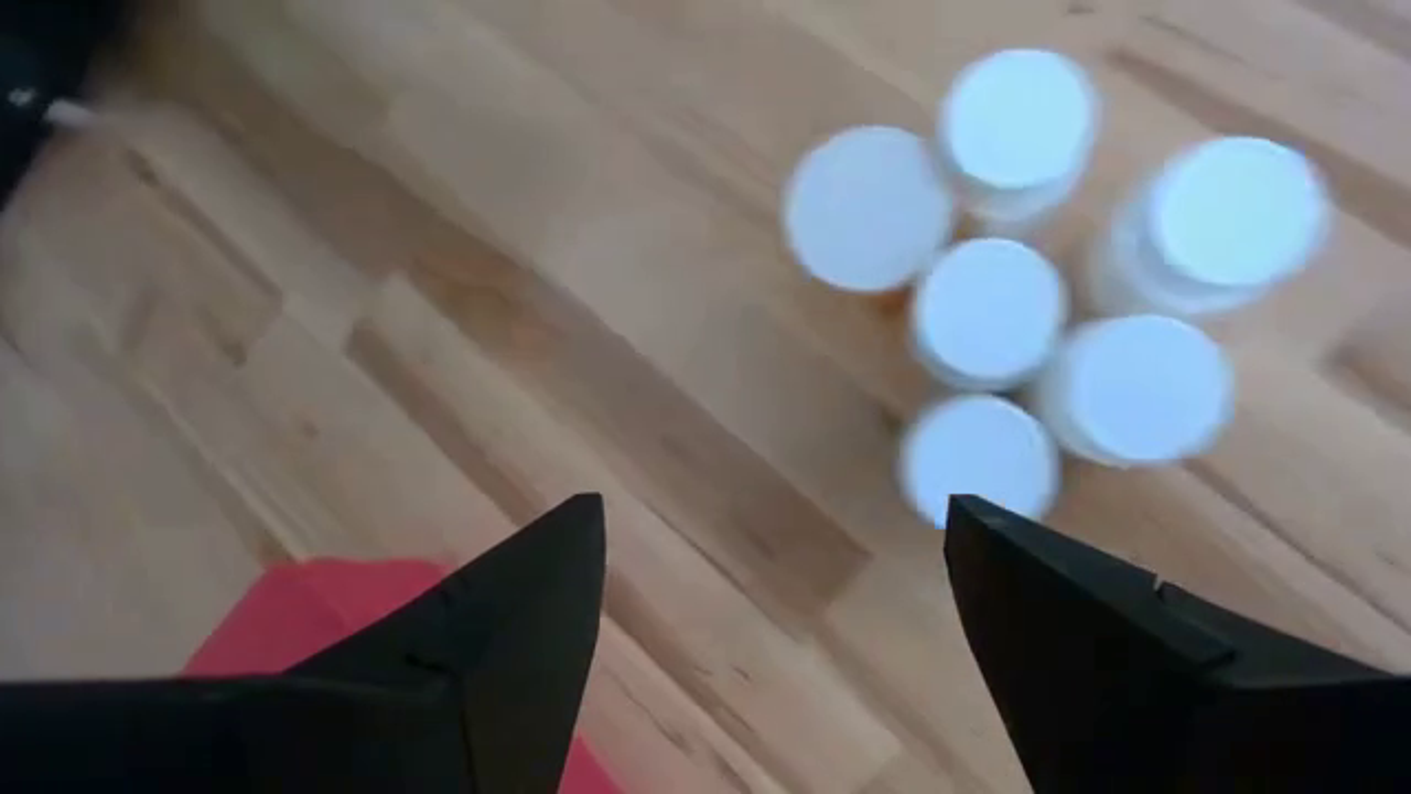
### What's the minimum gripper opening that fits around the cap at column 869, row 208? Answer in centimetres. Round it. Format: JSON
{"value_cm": 4}

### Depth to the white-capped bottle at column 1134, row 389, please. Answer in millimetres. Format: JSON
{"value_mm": 171}

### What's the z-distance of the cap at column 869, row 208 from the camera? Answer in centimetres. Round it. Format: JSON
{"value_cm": 19}

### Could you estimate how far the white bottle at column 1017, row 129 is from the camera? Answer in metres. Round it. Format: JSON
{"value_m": 0.18}

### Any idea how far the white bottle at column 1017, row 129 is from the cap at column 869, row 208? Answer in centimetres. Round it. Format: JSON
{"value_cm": 4}

